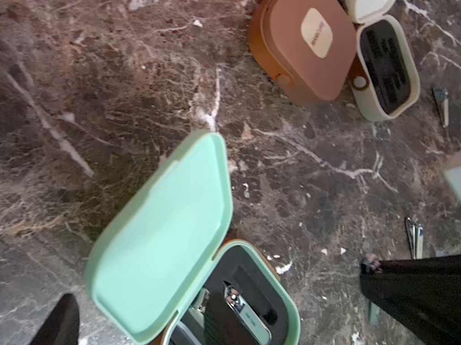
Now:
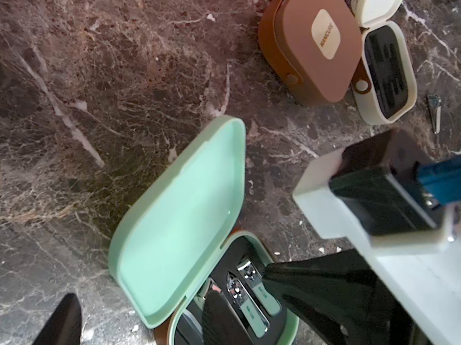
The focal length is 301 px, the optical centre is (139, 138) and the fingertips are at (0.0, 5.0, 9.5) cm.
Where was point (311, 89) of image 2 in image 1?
[304, 89]
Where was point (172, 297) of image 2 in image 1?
[164, 305]
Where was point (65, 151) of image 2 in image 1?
[53, 162]
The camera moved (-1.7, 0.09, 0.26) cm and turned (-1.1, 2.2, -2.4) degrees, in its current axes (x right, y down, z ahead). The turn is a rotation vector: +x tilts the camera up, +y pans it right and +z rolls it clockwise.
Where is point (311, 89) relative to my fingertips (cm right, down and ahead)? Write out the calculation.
In image 1: (304, 89)
Lens distortion: small
With the camera's turn undone = (304, 89) rotated by (1.1, -2.2, 2.4) degrees = (292, 91)
Disparity in x = 292 − 311 = -19 px
Pixels from centre = 292 − 139 = 153 px
Depth = (focal length × move right − pixels from centre × move ahead) ÷ disparity = (301 × (-1.7) − 153 × 0.26) ÷ (-19) = (-511.7 − 39.78) ÷ (-19) = -551.48 ÷ (-19) = 29.0 cm
Right of the camera ≈ 16.6 cm
Down from the camera ≈ -4.5 cm
From the fingertips = (right, down, depth) − fingertips = (16.6, -4.5, 29.0) − (0.0, 5.0, 9.5) = (16.6, -9.5, 19.5) cm
Between the fingers? no
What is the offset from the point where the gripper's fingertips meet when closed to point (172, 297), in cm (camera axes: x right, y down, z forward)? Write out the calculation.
In image 1: (164, 305)
Lens distortion: small
With the camera's turn undone = (164, 305) rotated by (1.1, -2.2, 2.4) degrees = (145, 298)
Disparity in x = 145 − 172 = -27 px
Pixels from centre = 145 − 139 = 6 px
Depth = (focal length × move right − pixels from centre × move ahead) ÷ disparity = (301 × (-1.7) − 6 × 0.26) ÷ (-27) = (-511.7 − 1.56) ÷ (-27) = -513.26 ÷ (-27) = 19.0 cm
Right of the camera ≈ 2.1 cm
Down from the camera ≈ 9.4 cm
From the fingertips = (right, down, depth) − fingertips = (2.1, 9.4, 19.0) − (0.0, 5.0, 9.5) = (2.1, 4.4, 9.5) cm
Between the fingers? no
